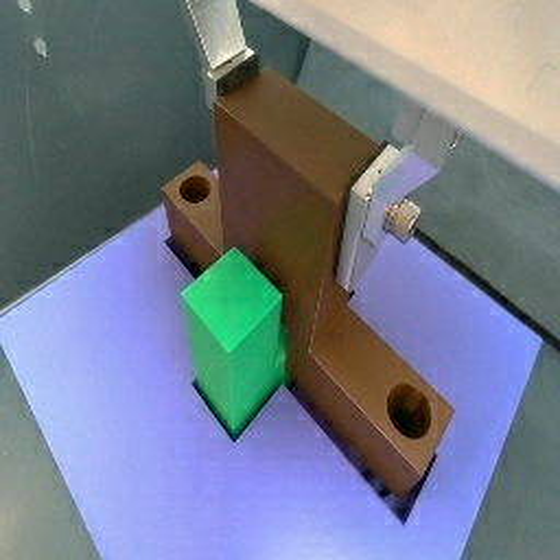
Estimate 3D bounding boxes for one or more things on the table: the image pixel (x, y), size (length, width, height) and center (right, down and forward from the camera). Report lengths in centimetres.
green rectangular block: [232, 311], [3.3, 3.3, 5.3], [-2.0, 2.3, 15.8] cm

